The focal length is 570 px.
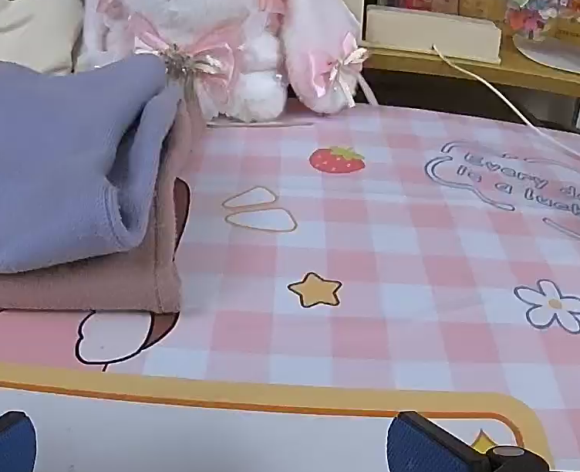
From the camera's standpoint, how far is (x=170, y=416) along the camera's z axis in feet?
0.692

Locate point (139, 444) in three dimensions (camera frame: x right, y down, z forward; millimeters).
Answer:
(-55, 77, 199)

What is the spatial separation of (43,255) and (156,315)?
6.0cm

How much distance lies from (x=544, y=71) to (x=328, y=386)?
16.03 inches

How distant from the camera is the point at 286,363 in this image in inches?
9.42

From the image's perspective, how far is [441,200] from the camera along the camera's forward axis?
0.359m

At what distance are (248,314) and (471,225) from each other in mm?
155

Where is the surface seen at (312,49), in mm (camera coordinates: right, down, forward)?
(19, -136, 407)

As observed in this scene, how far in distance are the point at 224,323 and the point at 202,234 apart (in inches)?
2.83

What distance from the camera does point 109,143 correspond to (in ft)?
0.912

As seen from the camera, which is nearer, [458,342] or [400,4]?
[458,342]

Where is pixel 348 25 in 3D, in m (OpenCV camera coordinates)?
(0.049, -0.166, 0.434)

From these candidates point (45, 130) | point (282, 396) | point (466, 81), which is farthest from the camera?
point (466, 81)

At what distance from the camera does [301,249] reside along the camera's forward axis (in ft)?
1.007

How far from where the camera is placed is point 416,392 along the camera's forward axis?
0.230m

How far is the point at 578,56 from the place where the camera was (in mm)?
512

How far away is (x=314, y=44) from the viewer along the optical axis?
407 millimetres

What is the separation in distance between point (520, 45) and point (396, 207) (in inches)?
11.59

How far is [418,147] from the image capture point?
421 mm

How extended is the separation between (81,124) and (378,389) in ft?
0.707

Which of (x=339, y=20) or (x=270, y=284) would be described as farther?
(x=339, y=20)

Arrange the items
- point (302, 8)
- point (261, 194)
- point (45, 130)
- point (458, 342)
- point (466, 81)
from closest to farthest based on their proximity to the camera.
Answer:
point (458, 342), point (45, 130), point (261, 194), point (302, 8), point (466, 81)

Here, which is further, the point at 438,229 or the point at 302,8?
the point at 302,8
